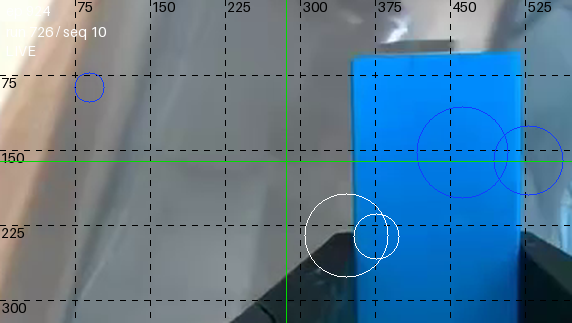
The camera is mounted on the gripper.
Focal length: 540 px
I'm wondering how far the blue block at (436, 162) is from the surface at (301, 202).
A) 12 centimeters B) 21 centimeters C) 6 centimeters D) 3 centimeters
A)
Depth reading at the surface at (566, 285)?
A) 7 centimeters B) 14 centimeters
A)
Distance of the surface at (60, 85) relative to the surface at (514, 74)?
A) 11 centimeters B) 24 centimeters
A)
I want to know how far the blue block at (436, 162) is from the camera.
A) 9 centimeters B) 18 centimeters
A)
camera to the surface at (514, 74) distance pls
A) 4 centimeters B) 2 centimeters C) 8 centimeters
C)
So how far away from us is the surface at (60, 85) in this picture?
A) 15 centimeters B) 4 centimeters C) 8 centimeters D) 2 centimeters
A)
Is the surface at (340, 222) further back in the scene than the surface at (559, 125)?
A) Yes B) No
B)
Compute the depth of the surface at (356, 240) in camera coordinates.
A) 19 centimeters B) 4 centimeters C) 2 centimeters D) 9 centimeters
D)
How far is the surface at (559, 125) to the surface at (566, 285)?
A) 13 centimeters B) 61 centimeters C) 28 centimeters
C)
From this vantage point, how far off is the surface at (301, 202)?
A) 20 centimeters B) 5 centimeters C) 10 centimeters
A)
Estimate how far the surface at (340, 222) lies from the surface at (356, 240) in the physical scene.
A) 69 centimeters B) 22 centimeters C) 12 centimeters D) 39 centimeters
C)
